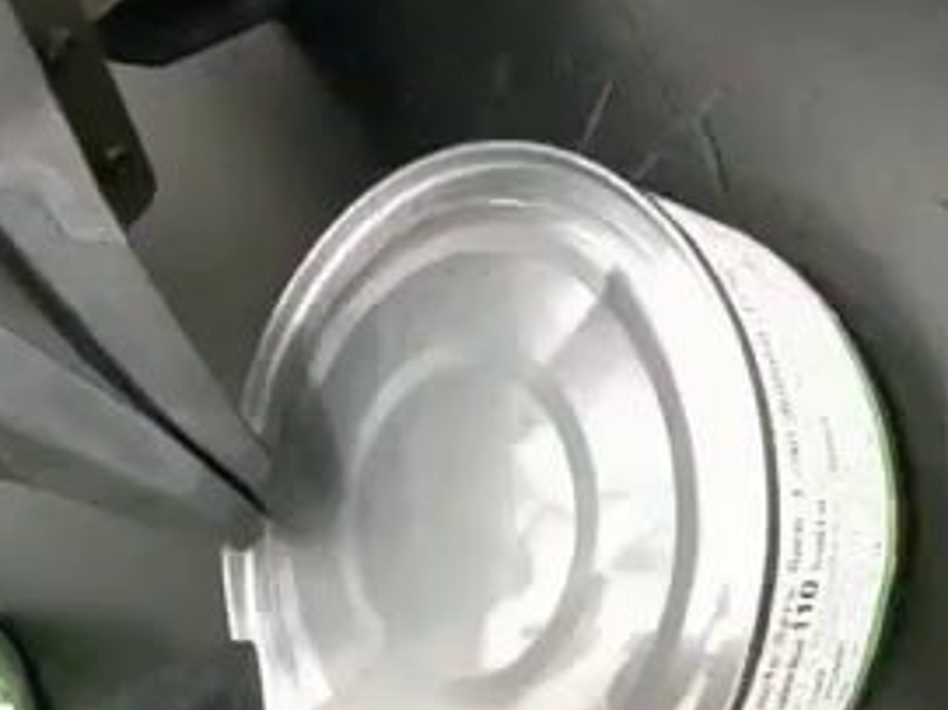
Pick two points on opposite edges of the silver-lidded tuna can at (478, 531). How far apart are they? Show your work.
True size ≈ 9.0 cm
Endpoints: (233, 614), (876, 399)
Size in the image = √((876 − 233)² + (614 − 399)²) = 678 px
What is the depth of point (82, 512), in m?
0.254
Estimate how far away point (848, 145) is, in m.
0.140
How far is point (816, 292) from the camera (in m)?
0.140
